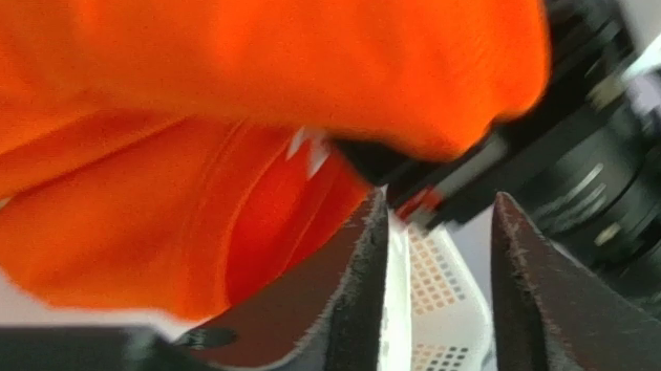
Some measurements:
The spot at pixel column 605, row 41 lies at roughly 19 cm from the camera.
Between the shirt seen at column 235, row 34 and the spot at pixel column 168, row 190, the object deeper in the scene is the spot at pixel column 168, row 190.
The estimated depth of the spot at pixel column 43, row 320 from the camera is 43 cm.
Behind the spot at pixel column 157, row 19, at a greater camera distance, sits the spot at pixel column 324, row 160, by 6 cm.
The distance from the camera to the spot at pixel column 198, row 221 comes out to 26 cm.
